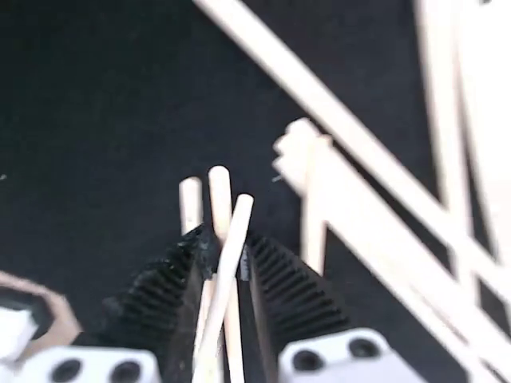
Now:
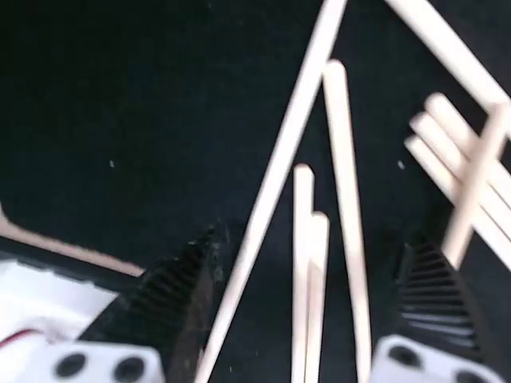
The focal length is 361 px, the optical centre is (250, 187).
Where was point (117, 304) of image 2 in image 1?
on the gripper
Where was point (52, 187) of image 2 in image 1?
out of view
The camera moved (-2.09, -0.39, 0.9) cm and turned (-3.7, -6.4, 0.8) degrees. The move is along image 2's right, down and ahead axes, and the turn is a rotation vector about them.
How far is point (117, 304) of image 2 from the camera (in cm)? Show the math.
Same point in image 1: it moves with the camera, so can't triangulate
Estimated depth ≈ 9.0 cm
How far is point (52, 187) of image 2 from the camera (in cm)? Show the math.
Same point in image 1: out of view, so can't triangulate
Estimated depth ≈ 12.6 cm
